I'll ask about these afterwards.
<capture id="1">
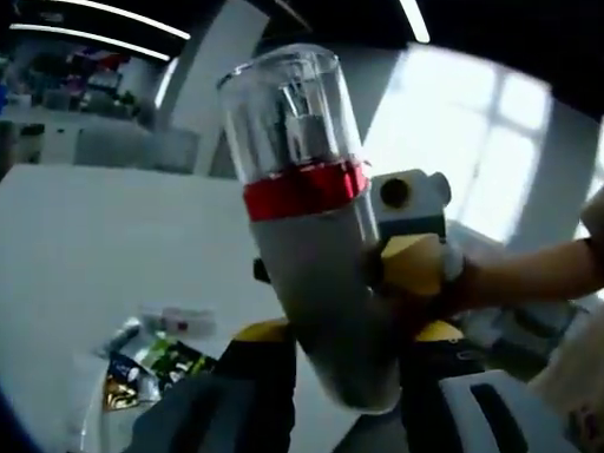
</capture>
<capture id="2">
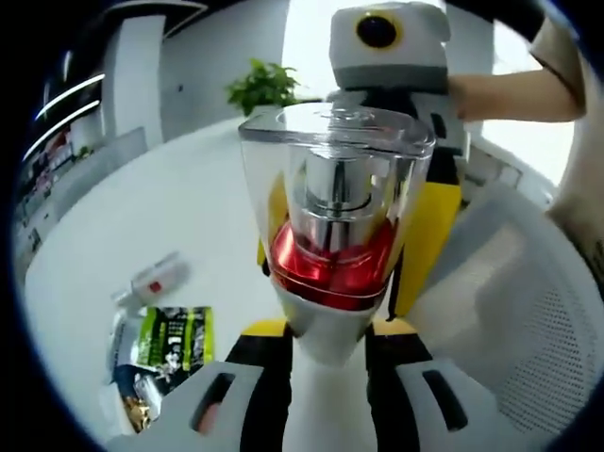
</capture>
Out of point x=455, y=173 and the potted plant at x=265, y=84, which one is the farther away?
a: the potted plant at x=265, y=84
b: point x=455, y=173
a

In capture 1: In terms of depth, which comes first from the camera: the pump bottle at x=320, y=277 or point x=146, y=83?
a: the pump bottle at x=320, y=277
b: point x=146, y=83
a

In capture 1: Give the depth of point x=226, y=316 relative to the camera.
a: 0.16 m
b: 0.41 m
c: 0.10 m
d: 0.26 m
b

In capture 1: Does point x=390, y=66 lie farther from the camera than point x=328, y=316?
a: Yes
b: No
a

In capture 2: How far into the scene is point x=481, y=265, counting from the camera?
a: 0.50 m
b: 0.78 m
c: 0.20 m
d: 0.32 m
c

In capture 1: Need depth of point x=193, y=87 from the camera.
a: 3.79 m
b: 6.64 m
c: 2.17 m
c

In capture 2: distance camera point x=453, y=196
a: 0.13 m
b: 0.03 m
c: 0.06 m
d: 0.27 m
c

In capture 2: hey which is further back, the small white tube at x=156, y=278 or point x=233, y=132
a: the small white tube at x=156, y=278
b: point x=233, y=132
b

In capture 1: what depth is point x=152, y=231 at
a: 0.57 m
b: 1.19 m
a

